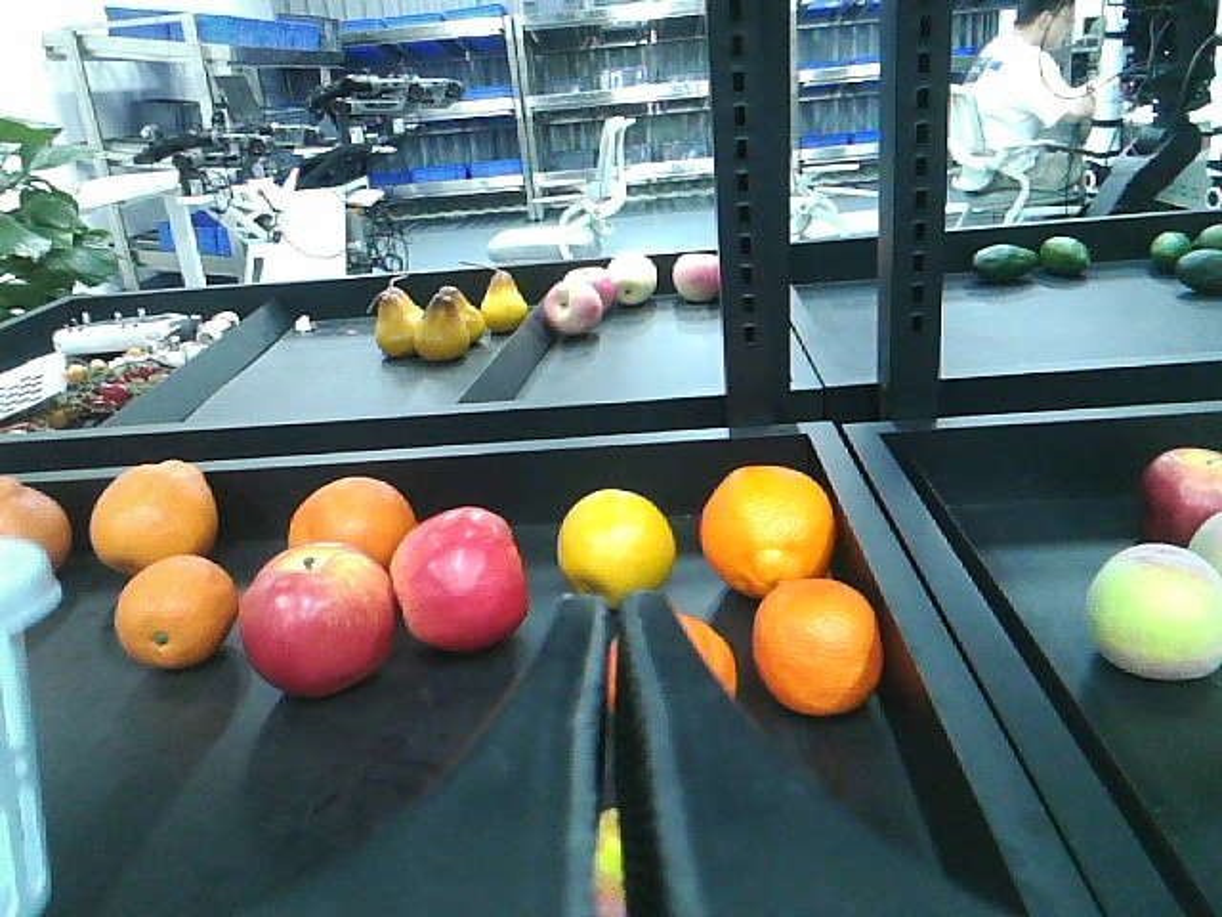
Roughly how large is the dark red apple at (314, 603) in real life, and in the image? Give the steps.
Physical span ≈ 9.4 cm
Endpoints: (300, 547), (336, 692)
Span in the image = √((336 − 300)² + (692 − 547)²) = 149 px
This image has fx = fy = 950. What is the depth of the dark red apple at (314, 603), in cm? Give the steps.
Depth = focal length × physical span / span in the image = 950 × 9.4 / 149 = 59.9 cm
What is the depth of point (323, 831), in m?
0.50
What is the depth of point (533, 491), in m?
0.81
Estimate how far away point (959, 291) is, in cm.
141.2
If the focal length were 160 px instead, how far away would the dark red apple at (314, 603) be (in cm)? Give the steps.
Depth = focal length × physical span / span in the image = 160 × 9.4 / 149 = 10.1 cm
